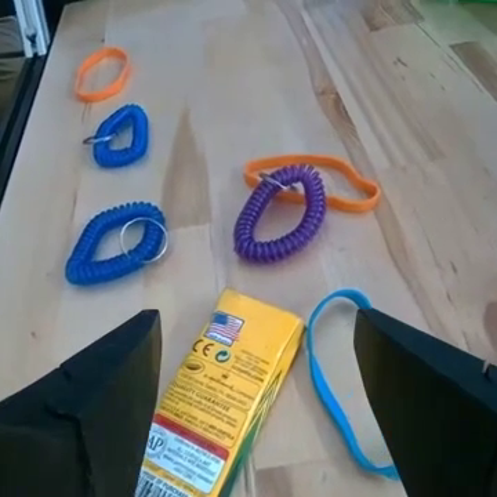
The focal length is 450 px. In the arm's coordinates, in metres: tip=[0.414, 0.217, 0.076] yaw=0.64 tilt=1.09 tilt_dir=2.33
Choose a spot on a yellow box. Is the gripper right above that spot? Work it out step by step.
Yellow box: at (222, 387)
Spot straight below the gripper: (298, 434)
Gap right in the picture ≈ -0.026 m
Gap up in the picture ≈ 0.014 m
Picture right, in the arm's axes = (cos(yaw), sin(yaw)) = (cos(0.64), sin(0.64)) = (0.802, 0.597)
Picture up, in the arm's axes = (-sin(yaw), cos(yaw)) = (-0.597, 0.802)
Move = gap right * picture right + gap up * picture up = -0.026 * (0.802, 0.597) + 0.014 * (-0.597, 0.802) = (-0.029, -0.004) m
Goal = tip + move = (0.414, 0.217) + (-0.029, -0.004) = (0.385, 0.213) m
Distance to move = sqrt((-0.029)^2 + (-0.004)^2) = 0.029 m
Lined up (within 0.02 m)? 0.029 >= 0.02, so no
